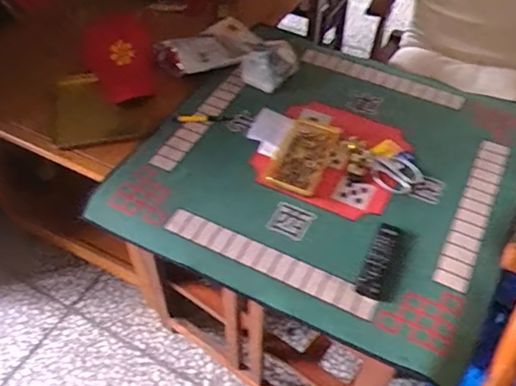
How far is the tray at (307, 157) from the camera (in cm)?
116.0
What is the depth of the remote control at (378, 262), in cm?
98.5
